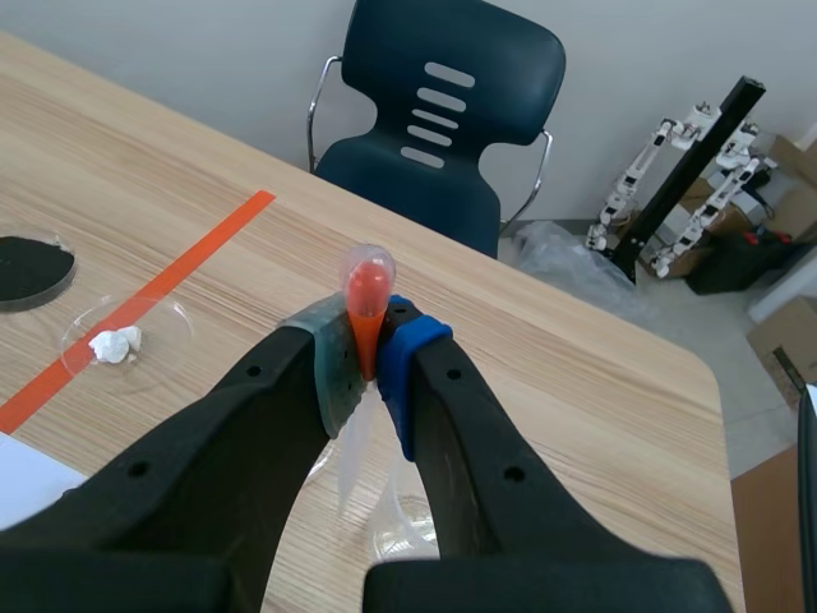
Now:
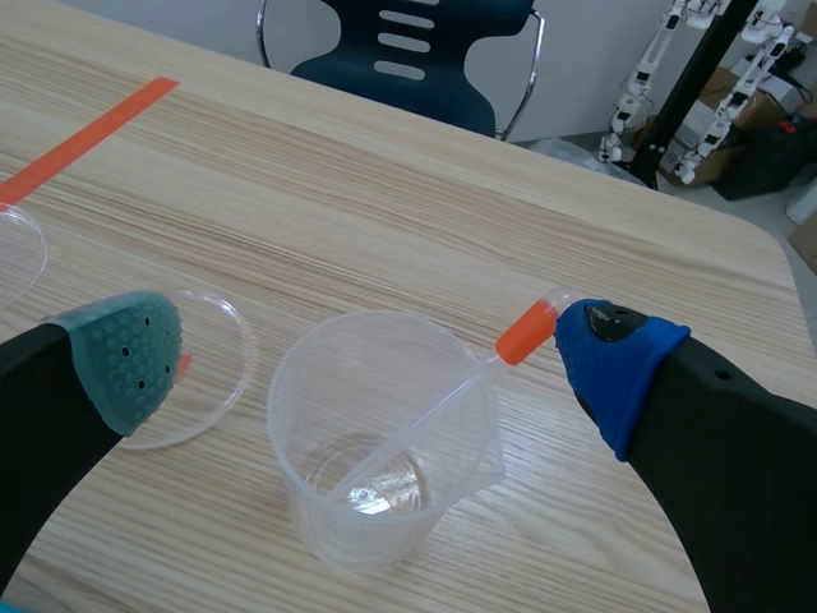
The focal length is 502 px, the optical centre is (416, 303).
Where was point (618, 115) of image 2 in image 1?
[606, 209]
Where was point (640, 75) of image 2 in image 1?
[628, 179]
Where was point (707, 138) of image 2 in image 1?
[682, 240]
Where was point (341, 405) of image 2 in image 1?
[398, 473]
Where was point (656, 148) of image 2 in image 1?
[637, 242]
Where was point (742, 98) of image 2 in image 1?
[713, 211]
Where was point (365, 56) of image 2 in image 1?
[394, 141]
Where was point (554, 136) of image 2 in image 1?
[548, 218]
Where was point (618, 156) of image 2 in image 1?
[603, 245]
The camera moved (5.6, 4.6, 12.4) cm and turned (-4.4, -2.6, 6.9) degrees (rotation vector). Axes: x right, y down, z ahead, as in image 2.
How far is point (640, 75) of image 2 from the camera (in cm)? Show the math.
In image 1: (628, 179)
Lens distortion: small
Corrected for the turn = (628, 179) rotated by (4.4, 2.6, -6.9) degrees = (641, 107)
Parallax in y = 107 − 75 = 32 px
Pixels from centre = 107 − 303 = -196 px
Depth = (focal length × move down − pixels from centre × move ahead) / parallax = (502 × 4.6 − (-196) × 12.4) / 32 = (2309.2 − (-2430.4)) / 32 = 4739.6 / 32 = 148.1 cm
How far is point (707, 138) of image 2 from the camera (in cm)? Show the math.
In image 1: (682, 240)
Lens distortion: small
Corrected for the turn = (682, 240) rotated by (4.4, 2.6, -6.9) degrees = (704, 164)
Parallax in y = 164 − 138 = 26 px
Pixels from centre = 164 − 303 = -139 px
Depth = (focal length × move down − pixels from centre × move ahead) / parallax = (502 × 4.6 − (-139) × 12.4) / 26 = (2309.2 − (-1723.6)) / 26 = 4032.8 / 26 = 155.1 cm
